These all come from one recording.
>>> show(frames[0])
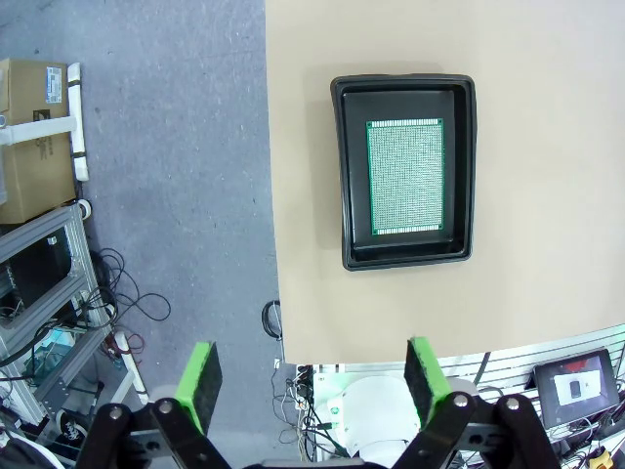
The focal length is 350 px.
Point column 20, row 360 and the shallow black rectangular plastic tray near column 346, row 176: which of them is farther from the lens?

point column 20, row 360

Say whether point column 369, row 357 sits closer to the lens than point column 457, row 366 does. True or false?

true

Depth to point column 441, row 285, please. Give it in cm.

39.9 centimeters

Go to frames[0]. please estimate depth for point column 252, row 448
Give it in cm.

182.1 centimeters

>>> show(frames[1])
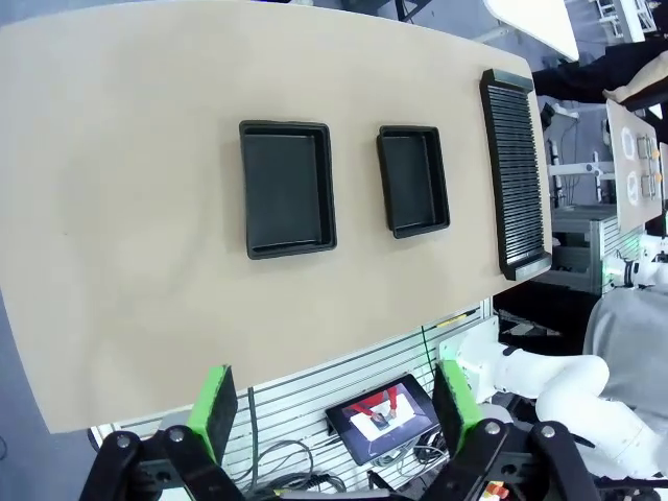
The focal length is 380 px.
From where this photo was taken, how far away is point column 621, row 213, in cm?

130.1 centimeters

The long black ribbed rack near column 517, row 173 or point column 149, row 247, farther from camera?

the long black ribbed rack near column 517, row 173

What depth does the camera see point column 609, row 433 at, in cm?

55.3 centimeters

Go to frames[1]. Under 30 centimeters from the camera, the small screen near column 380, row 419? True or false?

false

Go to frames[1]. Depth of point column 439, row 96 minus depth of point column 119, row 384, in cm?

24.4 centimeters

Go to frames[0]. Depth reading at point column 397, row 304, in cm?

40.9 centimeters

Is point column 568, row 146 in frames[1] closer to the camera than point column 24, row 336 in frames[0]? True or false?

false

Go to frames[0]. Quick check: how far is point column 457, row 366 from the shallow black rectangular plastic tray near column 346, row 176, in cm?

50.0 centimeters

